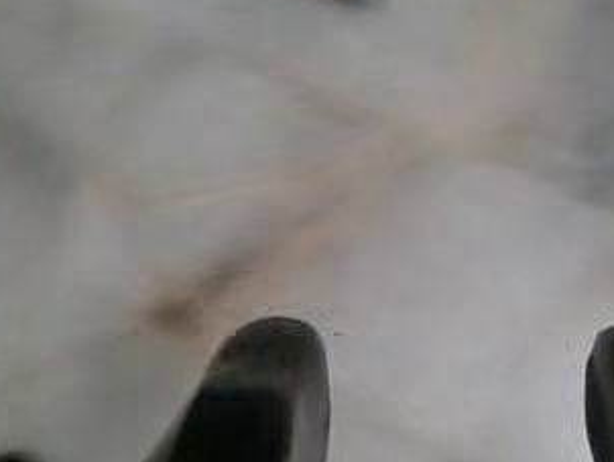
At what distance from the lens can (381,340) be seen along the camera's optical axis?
679 mm

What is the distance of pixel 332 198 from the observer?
2.353 ft

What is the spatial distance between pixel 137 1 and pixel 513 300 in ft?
1.493

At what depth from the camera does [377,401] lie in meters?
0.667

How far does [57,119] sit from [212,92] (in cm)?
15.4

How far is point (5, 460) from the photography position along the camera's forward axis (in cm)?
70.0

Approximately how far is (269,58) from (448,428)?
1.213 feet

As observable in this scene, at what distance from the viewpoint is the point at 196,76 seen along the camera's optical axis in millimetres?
778

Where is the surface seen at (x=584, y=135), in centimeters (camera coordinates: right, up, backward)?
(24.2, 8.3, -71.4)

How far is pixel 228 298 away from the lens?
0.704 metres

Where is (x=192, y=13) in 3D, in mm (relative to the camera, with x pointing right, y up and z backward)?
(-108, 204, -797)

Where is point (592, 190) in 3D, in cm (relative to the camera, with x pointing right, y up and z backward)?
(24.4, 3.4, -69.5)

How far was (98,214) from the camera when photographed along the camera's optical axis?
759 mm

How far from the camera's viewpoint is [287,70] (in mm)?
763

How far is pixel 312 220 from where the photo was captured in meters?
0.714
